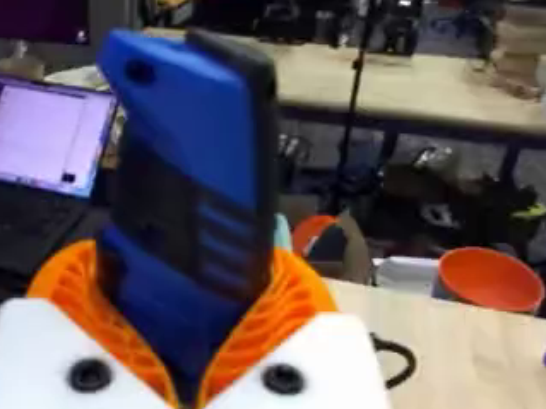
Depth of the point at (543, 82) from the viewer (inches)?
94.0 in

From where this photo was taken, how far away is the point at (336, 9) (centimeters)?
477.7 cm

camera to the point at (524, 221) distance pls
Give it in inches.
103.5 in

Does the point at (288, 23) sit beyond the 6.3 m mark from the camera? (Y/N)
N

